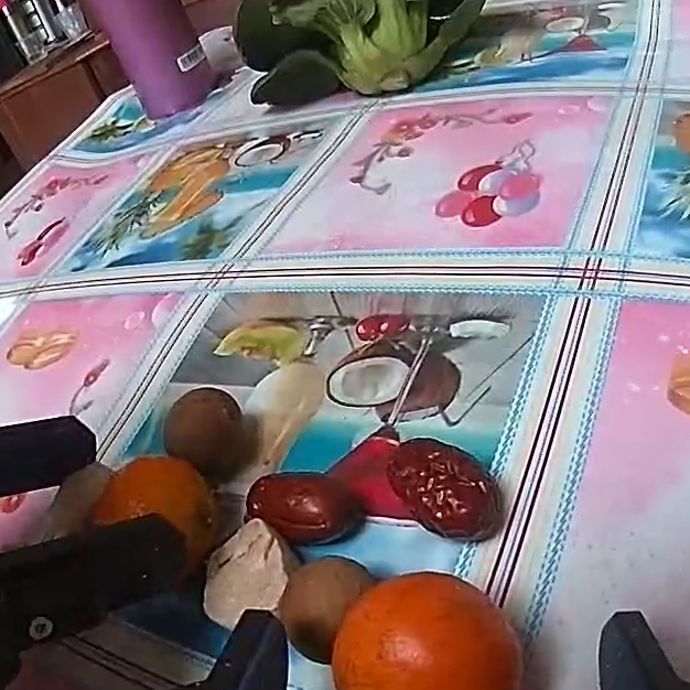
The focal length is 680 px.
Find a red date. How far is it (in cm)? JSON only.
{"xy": [448, 489], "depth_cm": 14.8}
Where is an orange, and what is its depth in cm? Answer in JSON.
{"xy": [429, 664], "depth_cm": 10.7}
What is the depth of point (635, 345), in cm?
17.9
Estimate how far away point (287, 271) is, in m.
0.25
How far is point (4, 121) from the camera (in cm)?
130.9
